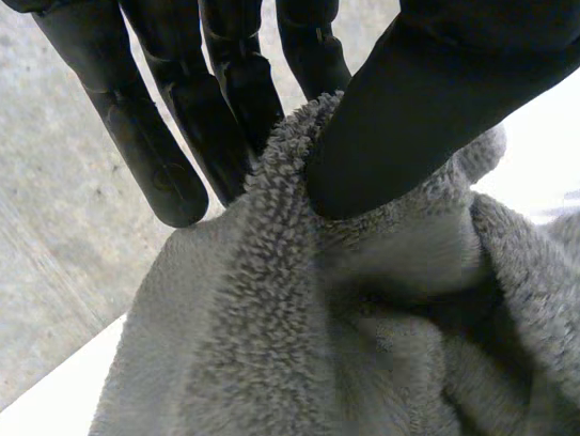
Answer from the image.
Pixel 542,165 and pixel 34,123 differ in depth, and the closer of them is pixel 542,165.
The direct distance between pixel 542,165 and pixel 65,403 works out to 51 centimetres.
Subtracting the depth of pixel 65,403 from that of pixel 153,93 gives 18 centimetres.
Between pixel 278,55 and pixel 226,142, the one more in the foreground is pixel 226,142.
The distance between the camera and pixel 37,173 comes out to 51 centimetres.
